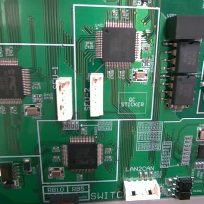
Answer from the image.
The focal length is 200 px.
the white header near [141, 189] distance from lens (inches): 2.8
